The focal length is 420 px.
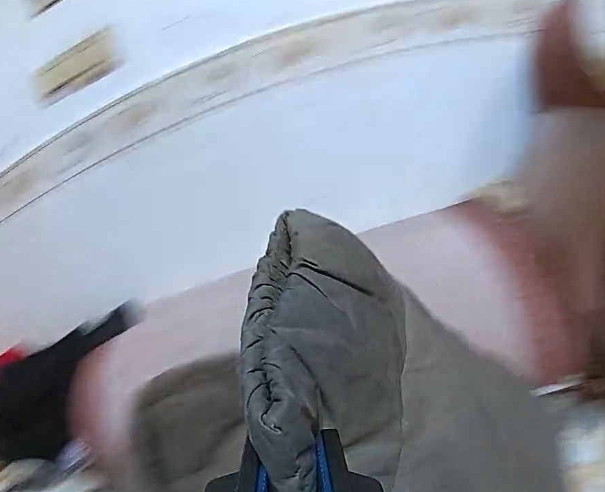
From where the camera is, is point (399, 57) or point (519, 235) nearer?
point (519, 235)

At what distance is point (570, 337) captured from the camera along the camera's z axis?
1.763ft

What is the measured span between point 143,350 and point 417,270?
45.8 centimetres

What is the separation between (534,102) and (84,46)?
879 millimetres

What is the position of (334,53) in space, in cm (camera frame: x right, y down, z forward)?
(5.9, -35.4, 71.5)

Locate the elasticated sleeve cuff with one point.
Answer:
(313, 338)

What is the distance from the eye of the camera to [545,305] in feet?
1.782

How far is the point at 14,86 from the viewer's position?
0.705m

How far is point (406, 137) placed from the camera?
2.477 ft

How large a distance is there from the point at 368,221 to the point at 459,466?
2.223 feet

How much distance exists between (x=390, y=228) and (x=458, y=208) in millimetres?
138

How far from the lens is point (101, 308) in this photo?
0.831 metres

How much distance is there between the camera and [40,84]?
0.708 meters

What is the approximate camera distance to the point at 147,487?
1.507ft

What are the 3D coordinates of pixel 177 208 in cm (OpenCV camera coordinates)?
(-23.6, -7.7, 78.4)

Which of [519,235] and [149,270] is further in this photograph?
[149,270]

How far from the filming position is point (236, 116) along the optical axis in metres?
0.743
